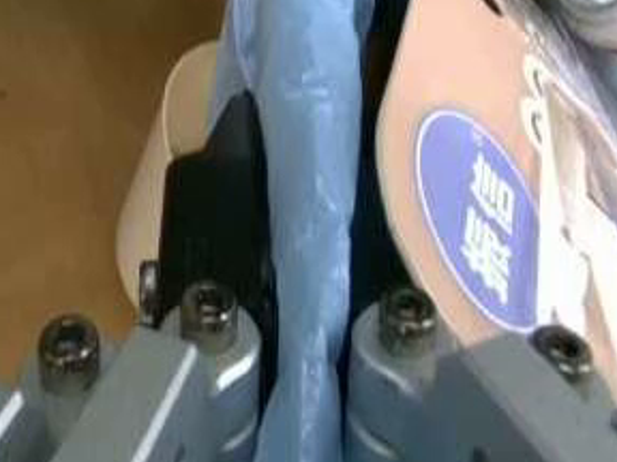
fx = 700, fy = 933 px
How far off is point x=106, y=146 from point x=118, y=266? (Unit: inches)
Answer: 5.7 inches.
How far into the scene is point x=93, y=253, counting from the camera? (Unit: inches)
Answer: 36.4 inches.
What's the depth of point x=7, y=163 in this frame? (Unit: inches)
Answer: 35.2 inches.
is point x=118, y=266 more distant from the lens than point x=208, y=24
Answer: No.
Tell me how far into the scene point x=106, y=146 sits, measured from the camera. (Unit: inches)
Answer: 39.0 inches.
Has point x=108, y=135 got more than 60 inches of space between it and the camera?
Answer: No.
the depth at point x=133, y=35? (Unit: inches)
Answer: 42.7 inches.
